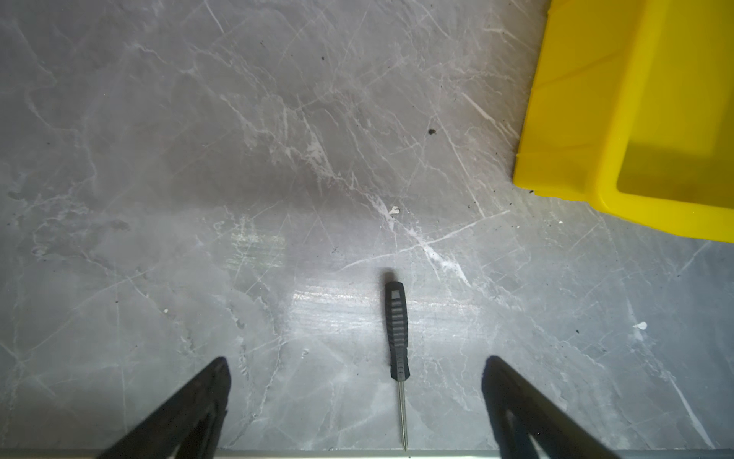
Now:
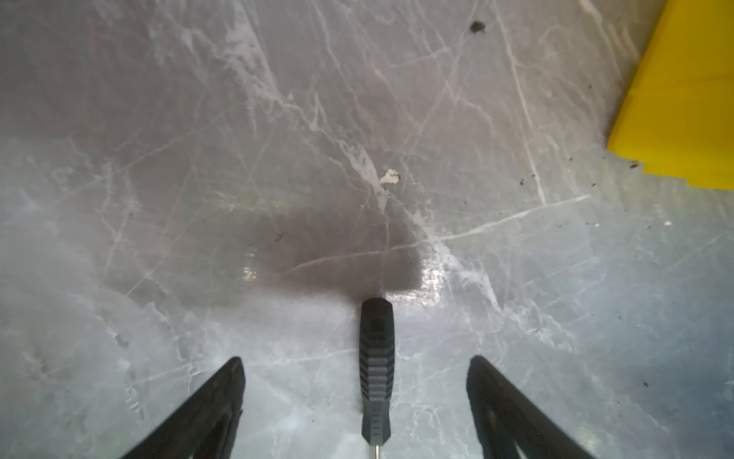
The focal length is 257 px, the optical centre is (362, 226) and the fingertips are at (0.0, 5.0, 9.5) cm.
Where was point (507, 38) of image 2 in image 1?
[448, 135]
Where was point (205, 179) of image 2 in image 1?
[294, 220]
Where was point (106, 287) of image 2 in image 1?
[234, 289]
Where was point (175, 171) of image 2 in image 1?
[278, 217]
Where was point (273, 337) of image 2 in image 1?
[331, 314]
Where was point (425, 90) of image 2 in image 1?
[409, 164]
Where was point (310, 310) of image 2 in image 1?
[353, 294]
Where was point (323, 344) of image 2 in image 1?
[362, 317]
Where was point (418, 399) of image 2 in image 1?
[426, 353]
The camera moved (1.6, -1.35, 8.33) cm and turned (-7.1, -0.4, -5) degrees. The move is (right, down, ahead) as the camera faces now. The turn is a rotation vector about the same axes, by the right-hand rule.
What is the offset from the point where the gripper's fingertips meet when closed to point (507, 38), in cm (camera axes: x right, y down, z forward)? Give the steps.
Match in image 1: (448, 135)
Lens distortion: small
Corrected for the turn = (448, 135) rotated by (7.1, 0.4, 5) degrees = (464, 106)
Parallax in y = 106 - 38 = 68 px
Pixels from centre = 106 - 226 = -120 px
Depth = (focal length * move down - pixels from centre * move ahead) / parallax = (257 * (-1.35) - (-120) * 8.33) / 68 = (-346.95 - (-999.6)) / 68 = 652.65 / 68 = 9.6 cm
Right of the camera ~ 5.5 cm
Down from the camera ~ -6.6 cm
From the fingertips = (right, down, depth) - fingertips = (5.5, -6.6, 9.6) - (0.0, 5.0, 9.5) = (5.5, -11.6, 0.1) cm
Between the fingers? no
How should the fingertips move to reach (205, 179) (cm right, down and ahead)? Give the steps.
Match in image 1: (294, 220)
Lens distortion: small
Corrected for the turn = (294, 220) rotated by (7.1, 0.4, 5) degrees = (297, 182)
Parallax in x = 297 - 205 = 92 px
Pixels from centre = 297 - 362 = -65 px
Depth = (focal length * move right - pixels from centre * move ahead) / parallax = (257 * 1.6 - (-65) * 8.33) / 92 = (411.2 - (-541.45)) / 92 = 952.65 / 92 = 10.4 cm
Right of the camera = (x - centre x) * depth / focal length = (205 - 362) * 10.4 / 257 = -6.4 cm
Down from the camera = (y - centre y) * depth / focal length = (179 - 226) * 10.4 / 257 = -1.9 cm
From the fingertips = (right, down, depth) - fingertips = (-6.4, -1.9, 10.4) - (0.0, 5.0, 9.5) = (-6.4, -6.9, 0.9) cm
Between the fingers? no
